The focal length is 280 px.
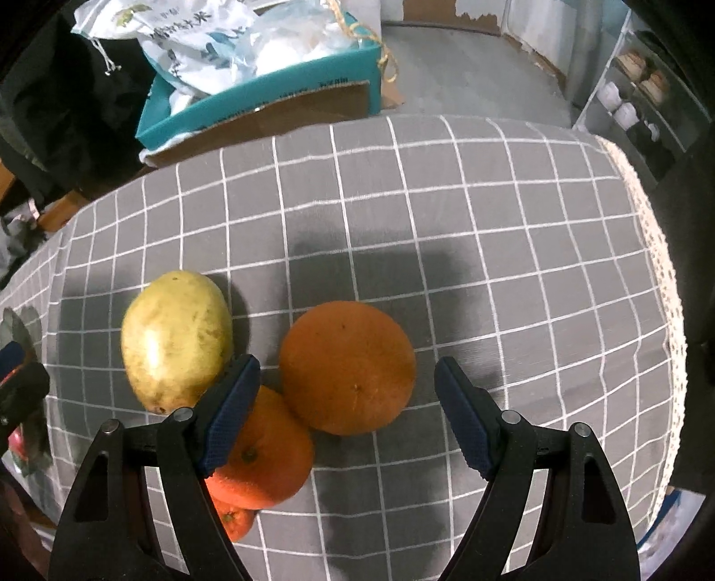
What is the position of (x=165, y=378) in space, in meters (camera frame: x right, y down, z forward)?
(-0.083, 0.041, 0.102)

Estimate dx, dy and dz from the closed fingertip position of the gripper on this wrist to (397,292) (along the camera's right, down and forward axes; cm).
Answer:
(2.9, -3.5, 2.9)

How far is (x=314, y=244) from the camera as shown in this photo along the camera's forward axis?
0.167 meters

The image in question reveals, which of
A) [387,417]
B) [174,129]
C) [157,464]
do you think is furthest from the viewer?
[174,129]

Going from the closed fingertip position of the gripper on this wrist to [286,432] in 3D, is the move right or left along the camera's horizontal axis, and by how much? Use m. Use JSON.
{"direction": "left", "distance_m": 0.027}

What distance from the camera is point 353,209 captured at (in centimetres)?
16.7

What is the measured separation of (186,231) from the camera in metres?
0.176

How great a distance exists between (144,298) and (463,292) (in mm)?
175

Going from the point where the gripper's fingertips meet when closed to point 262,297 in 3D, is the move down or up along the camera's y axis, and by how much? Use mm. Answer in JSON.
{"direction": "up", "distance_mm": 31}

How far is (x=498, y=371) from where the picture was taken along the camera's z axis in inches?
5.49

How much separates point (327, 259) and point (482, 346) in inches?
4.19

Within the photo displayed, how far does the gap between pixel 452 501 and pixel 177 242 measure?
0.836ft

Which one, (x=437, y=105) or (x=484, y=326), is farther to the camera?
(x=437, y=105)

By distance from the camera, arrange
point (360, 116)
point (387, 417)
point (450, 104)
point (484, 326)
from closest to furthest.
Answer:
point (387, 417) < point (484, 326) < point (360, 116) < point (450, 104)

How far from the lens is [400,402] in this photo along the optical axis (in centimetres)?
10.0

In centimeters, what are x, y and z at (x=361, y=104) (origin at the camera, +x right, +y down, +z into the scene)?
(2.2, -26.4, 33.2)

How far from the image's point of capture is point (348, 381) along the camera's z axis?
9.6 cm

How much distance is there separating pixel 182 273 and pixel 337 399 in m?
0.105

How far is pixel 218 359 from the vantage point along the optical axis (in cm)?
12.3

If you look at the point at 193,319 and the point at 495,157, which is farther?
the point at 495,157

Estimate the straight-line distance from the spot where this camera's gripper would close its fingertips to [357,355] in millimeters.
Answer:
34

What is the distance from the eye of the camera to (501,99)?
2.214 ft

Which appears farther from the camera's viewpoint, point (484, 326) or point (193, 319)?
point (484, 326)

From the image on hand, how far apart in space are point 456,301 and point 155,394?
0.169 metres

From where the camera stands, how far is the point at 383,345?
10.2 centimetres

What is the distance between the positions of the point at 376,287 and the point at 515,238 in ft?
0.327

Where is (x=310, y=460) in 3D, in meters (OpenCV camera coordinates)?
(-0.017, 0.082, 0.113)
